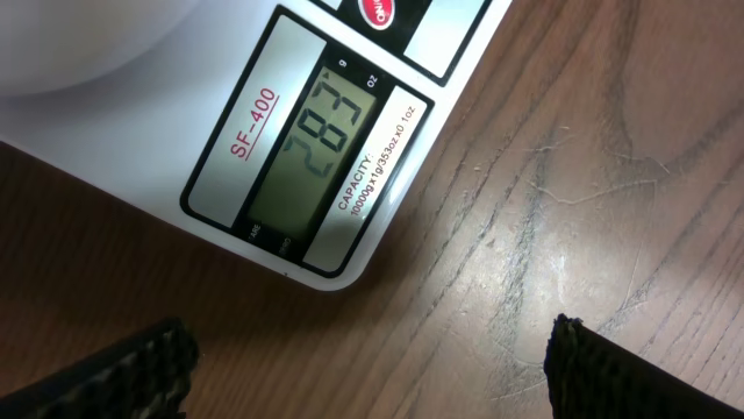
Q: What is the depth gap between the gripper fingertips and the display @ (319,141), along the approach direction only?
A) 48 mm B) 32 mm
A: A)
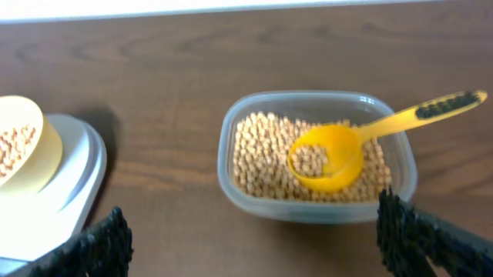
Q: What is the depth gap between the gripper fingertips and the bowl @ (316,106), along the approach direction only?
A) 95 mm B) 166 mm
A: B)
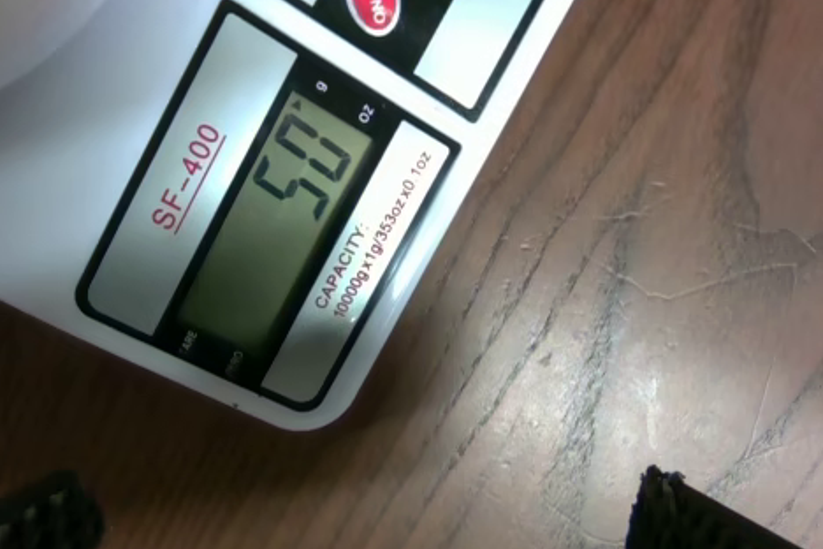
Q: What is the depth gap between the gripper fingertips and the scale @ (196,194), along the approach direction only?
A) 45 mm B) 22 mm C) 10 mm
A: A)
